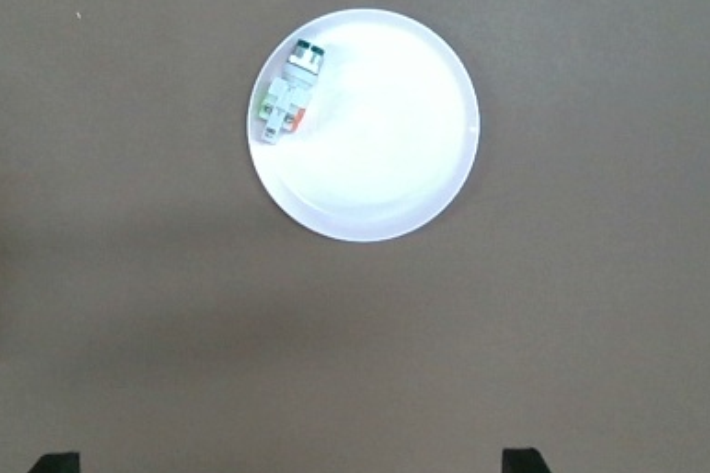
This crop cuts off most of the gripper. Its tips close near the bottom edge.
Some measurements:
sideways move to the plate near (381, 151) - right by 2.0 inches
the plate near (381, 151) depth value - 22.9 inches
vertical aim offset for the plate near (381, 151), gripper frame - up by 2.1 inches
